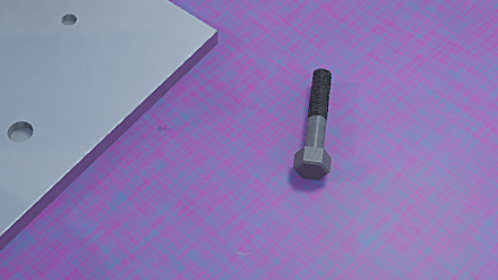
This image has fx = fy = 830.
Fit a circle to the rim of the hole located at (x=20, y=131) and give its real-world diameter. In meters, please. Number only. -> 0.010
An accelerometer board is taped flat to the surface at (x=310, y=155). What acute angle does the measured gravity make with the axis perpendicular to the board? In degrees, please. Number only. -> 2
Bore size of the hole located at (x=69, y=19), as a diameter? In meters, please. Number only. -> 0.007
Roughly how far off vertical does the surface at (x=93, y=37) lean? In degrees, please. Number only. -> 90
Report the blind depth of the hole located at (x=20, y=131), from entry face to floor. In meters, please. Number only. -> 0.004
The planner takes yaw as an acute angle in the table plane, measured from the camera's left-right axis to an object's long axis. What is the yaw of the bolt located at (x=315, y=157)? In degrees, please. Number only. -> 82
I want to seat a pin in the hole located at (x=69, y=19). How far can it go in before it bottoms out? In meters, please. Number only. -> 0.003
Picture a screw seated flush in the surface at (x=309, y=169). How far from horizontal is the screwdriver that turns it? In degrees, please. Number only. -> 1
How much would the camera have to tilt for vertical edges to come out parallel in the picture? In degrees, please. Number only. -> 56
